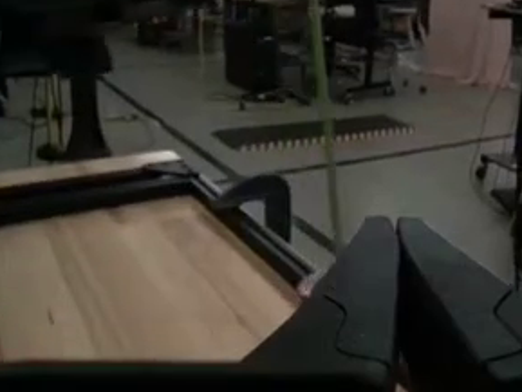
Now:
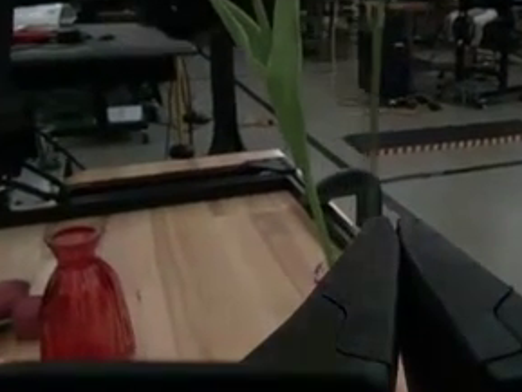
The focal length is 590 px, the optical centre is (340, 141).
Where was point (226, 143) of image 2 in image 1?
[87, 139]
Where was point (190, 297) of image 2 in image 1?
[109, 315]
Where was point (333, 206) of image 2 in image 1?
[244, 211]
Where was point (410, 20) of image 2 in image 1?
[277, 15]
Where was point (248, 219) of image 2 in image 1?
[157, 227]
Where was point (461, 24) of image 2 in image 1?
[328, 20]
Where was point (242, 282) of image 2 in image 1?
[164, 295]
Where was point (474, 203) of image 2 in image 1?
[346, 196]
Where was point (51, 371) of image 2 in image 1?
on the gripper
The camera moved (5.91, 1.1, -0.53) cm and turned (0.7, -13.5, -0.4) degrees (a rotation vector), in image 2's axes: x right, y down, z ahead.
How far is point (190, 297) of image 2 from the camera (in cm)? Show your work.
In image 1: (109, 315)
Lens distortion: small
Corrected for the turn = (109, 315) rotated by (-0.7, 13.5, 0.4) degrees = (257, 311)
Shift in x = 257 - 190 = 67 px
Pixels from centre = 257 - 340 = -83 px
Depth = (focal length × move right - pixels from centre × move ahead) / shift = (590 × 5.91 - (-83) × (-0.53)) / 67 = (3486.9 - 43.99) / 67 = 3442.91 / 67 = 51.4 cm
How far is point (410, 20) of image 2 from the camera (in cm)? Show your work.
In image 1: (277, 15)
Lens distortion: small
Corrected for the turn = (277, 15) rotated by (-0.7, 13.5, 0.4) degrees = (418, 22)
Shift in x = 418 - 410 = 8 px, too small to triangulate
Depth ≈ 452.9 cm
